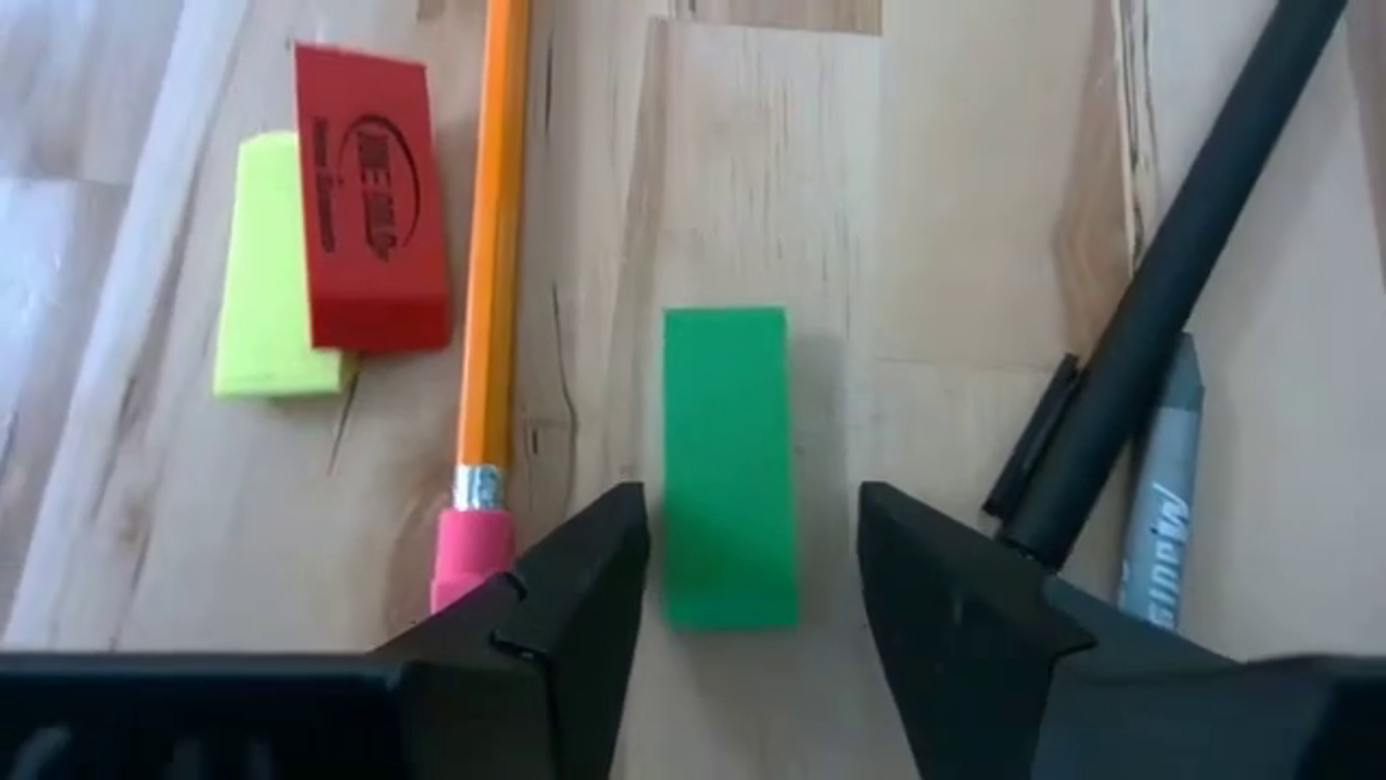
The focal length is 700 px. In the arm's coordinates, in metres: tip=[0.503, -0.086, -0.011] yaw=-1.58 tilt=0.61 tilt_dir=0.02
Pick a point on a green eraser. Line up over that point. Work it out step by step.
Green eraser: pixel (726, 464)
Where the gripper would land: (763, 519)
Offset right in the image ≈ -0.005 m
Offset up in the image ≈ 0.006 m
Image right, in the arm's axes = (cos(yaw), sin(yaw)) = (cos(-1.58), sin(-1.58)) = (-0.009, -1.000)
Image up, in the arm's axes = (-sin(yaw), cos(yaw)) = (1.000, -0.009)
Move = offset right × image right + offset up × image up = -0.005 × (-0.009, -1.000) + 0.006 × (1.000, -0.009) = (0.006, 0.005) m
New position = tip + move = (0.503, -0.086) + (0.006, 0.005) = (0.509, -0.081) m
Distance to move = √(0.006² + 0.005²) = 0.008 m
Lined up before the move (within 0.02 m)? 0.008 < 0.02, so yes
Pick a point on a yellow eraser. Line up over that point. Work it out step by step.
Yellow eraser: pixel (271, 271)
Where the gripper would land: (763, 519)
Offset right in the image ≈ -0.078 m
Offset up in the image ≈ 0.038 m
Image right, in the arm's axes = (cos(yaw), sin(yaw)) = (cos(-1.58), sin(-1.58)) = (-0.009, -1.000)
Image up, in the arm's axes = (-sin(yaw), cos(yaw)) = (1.000, -0.009)
Move = offset right × image right + offset up × image up = -0.078 × (-0.009, -1.000) + 0.038 × (1.000, -0.009) = (0.039, 0.078) m
New position = tip + move = (0.503, -0.086) + (0.039, 0.078) = (0.542, -0.008) m
Distance to move = √(0.039² + 0.078²) = 0.087 m
Lined up before the move (within 0.02 m)? 0.087 ≥ 0.02, so no
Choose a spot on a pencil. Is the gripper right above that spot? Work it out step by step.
Pencil: pixel (490, 261)
Where the gripper would land: (763, 519)
Offset right in the image ≈ -0.041 m
Offset up in the image ≈ 0.039 m
Image right, in the arm's axes = (cos(yaw), sin(yaw)) = (cos(-1.58), sin(-1.58)) = (-0.009, -1.000)
Image up, in the arm's axes = (-sin(yaw), cos(yaw)) = (1.000, -0.009)
Move = offset right × image right + offset up × image up = -0.041 × (-0.009, -1.000) + 0.039 × (1.000, -0.009) = (0.039, 0.041) m
New position = tip + move = (0.503, -0.086) + (0.039, 0.041) = (0.542, -0.045) m
Distance to move = √(0.039² + 0.041²) = 0.057 m
Lined up (within 0.02 m)? 0.057 ≥ 0.02, so no
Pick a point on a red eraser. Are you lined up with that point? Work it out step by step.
Red eraser: pixel (369, 196)
Where the gripper would land: (763, 519)
Offset right in the image ≈ -0.059 m
Offset up in the image ≈ 0.046 m
Image right, in the arm's axes = (cos(yaw), sin(yaw)) = (cos(-1.58), sin(-1.58)) = (-0.009, -1.000)
Image up, in the arm's axes = (-sin(yaw), cos(yaw)) = (1.000, -0.009)
Move = offset right × image right + offset up × image up = -0.059 × (-0.009, -1.000) + 0.046 × (1.000, -0.009) = (0.047, 0.059) m
New position = tip + move = (0.503, -0.086) + (0.047, 0.059) = (0.550, -0.027) m
Distance to move = √(0.047² + 0.059²) = 0.075 m
Lined up (within 0.02 m)? 0.075 ≥ 0.02, so no
